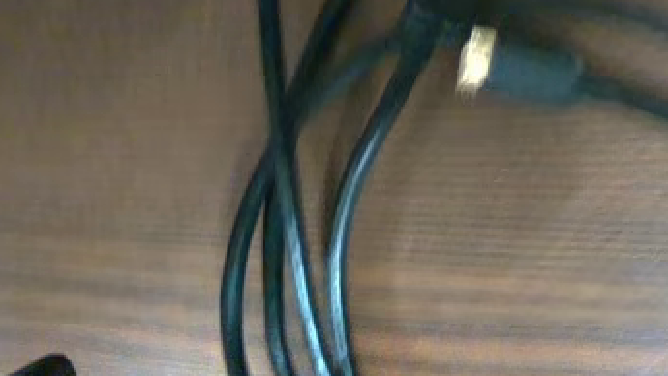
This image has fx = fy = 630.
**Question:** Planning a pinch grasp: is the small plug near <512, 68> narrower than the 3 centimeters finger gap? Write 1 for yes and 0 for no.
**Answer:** 1

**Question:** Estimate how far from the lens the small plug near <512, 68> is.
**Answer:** About 6 inches

